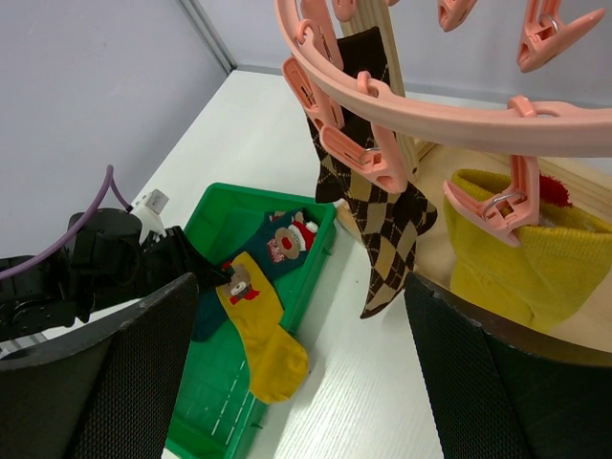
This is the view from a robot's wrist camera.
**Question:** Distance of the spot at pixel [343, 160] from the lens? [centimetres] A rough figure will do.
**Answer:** around 20 centimetres

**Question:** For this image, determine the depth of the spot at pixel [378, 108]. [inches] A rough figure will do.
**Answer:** around 5 inches

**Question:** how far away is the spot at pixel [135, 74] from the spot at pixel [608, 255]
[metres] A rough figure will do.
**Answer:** around 0.87 metres

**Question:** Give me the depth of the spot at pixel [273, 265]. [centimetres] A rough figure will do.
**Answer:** around 57 centimetres

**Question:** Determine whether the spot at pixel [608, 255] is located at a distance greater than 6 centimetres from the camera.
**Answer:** yep

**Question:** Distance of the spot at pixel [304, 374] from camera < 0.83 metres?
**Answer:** yep

